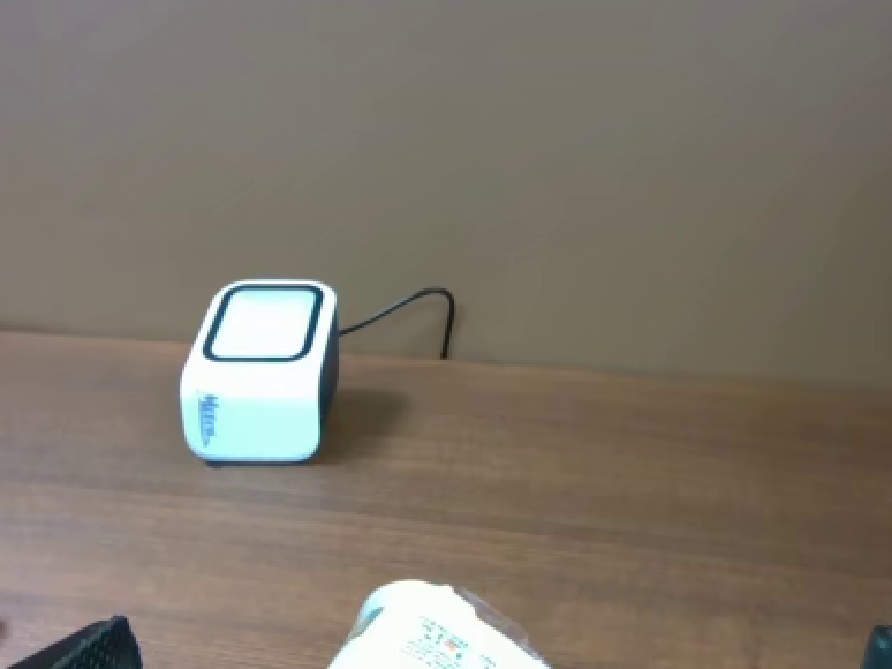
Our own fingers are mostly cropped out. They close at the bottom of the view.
<question>gripper pushed 17 cm where it points... still short of the white barcode scanner? Return JSON.</question>
<answer>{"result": true}</answer>
<question>how far left or right do the fingers have to go to be in line with the white barcode scanner
Give it in centimetres. Return JSON. Use signs: + is right.</question>
<answer>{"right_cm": -15.6}</answer>
